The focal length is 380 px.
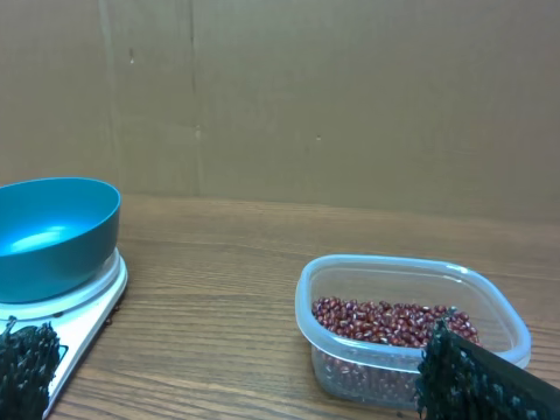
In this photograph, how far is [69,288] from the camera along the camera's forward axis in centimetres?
32.5

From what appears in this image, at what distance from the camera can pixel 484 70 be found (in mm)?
534

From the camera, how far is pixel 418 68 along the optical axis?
538 millimetres

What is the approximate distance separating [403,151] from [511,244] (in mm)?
192

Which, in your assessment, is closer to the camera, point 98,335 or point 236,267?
point 98,335

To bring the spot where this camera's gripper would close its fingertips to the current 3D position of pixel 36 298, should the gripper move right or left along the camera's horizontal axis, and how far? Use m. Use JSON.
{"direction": "left", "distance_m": 0.202}

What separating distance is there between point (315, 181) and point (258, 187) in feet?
0.306

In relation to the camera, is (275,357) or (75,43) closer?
(275,357)

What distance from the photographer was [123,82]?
0.571m

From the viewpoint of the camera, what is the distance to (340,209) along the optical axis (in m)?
0.623

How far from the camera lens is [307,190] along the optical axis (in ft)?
2.047

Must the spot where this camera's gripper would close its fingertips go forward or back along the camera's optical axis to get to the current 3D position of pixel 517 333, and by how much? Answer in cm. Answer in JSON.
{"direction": "forward", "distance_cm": 18.1}

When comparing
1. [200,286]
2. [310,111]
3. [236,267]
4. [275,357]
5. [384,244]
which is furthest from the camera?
[310,111]

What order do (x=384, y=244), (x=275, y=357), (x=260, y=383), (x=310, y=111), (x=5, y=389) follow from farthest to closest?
(x=310, y=111), (x=384, y=244), (x=275, y=357), (x=260, y=383), (x=5, y=389)

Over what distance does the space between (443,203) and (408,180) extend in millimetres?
68

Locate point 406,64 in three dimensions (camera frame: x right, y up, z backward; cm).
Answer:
(17.2, 20.0, -53.7)

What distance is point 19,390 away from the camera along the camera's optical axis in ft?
0.245

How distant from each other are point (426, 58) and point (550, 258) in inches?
11.96

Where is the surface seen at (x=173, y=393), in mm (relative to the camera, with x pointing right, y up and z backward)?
(-85, -145, -292)

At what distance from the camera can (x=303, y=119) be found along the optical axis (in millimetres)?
578

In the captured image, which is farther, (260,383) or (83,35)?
(83,35)

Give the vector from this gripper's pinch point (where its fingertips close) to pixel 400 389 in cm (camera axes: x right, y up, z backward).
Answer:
(9.3, -9.1, -17.9)

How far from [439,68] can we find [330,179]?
0.698 feet

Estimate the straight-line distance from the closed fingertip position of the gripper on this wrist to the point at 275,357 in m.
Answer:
0.257

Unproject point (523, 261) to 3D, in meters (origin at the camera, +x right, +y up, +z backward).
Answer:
(0.303, -0.065, -0.505)

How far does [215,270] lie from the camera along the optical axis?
448 millimetres
